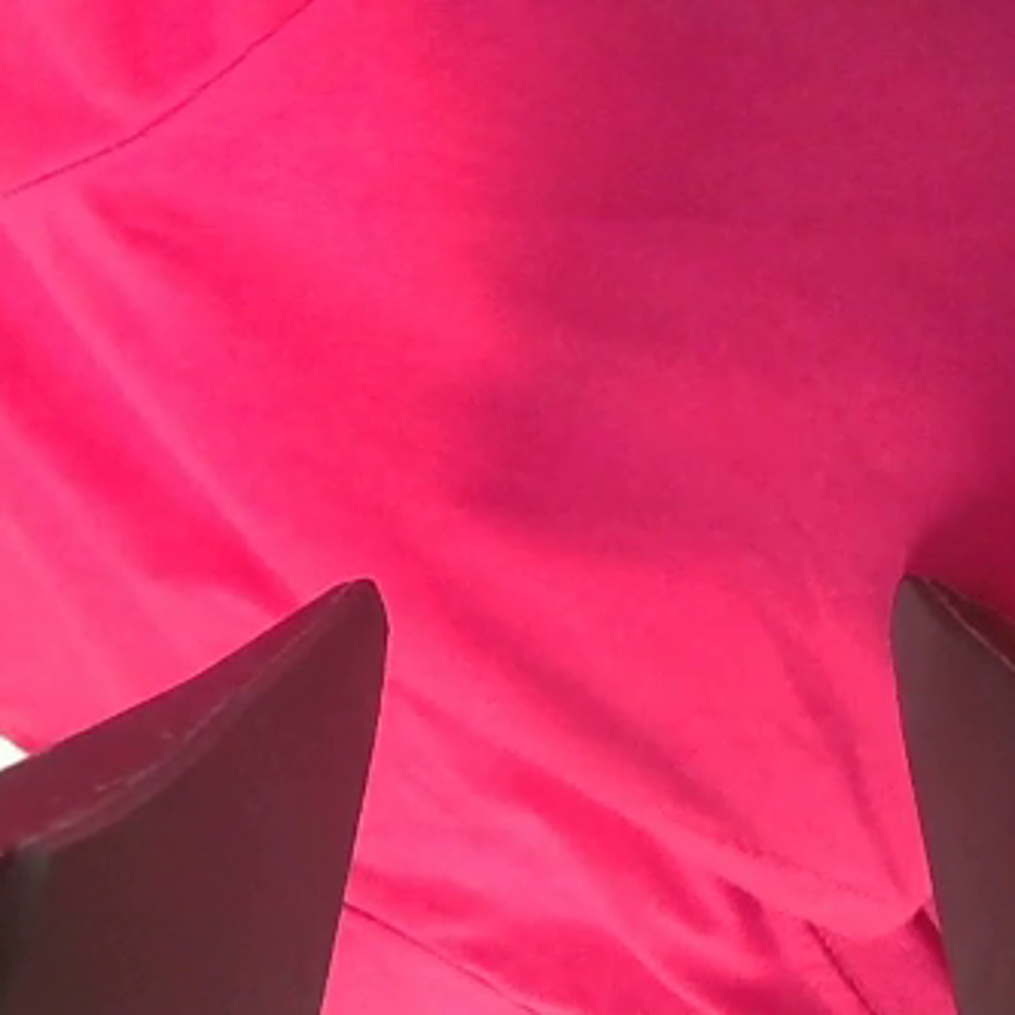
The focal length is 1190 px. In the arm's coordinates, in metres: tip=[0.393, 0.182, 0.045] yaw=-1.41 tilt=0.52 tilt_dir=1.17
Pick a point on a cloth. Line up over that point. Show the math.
Cloth: pixel (730, 291)
Going straight down, the gripper lands at: (698, 535)
Gap right in the picture ~ 0.004 m
Gap up in the picture ~ 0.038 m
Picture right, in the arm's axes = (cos(yaw), sin(yaw)) = (cos(-1.41), sin(-1.41)) = (0.160, -0.987)
Picture up, in the arm's axes = (-sin(yaw), cos(yaw)) = (0.987, 0.160)
Move = gap right * picture right + gap up * picture up = 0.004 * (0.160, -0.987) + 0.038 * (0.987, 0.160) = (0.038, 0.002) m
New position = tip + move = (0.393, 0.182) + (0.038, 0.002) = (0.431, 0.184) m
Length of the move = sqrt(0.038**2 + 0.002**2) = 0.038 m
Lined up before moving (within 0.02 m)? 0.038 >= 0.02, so no
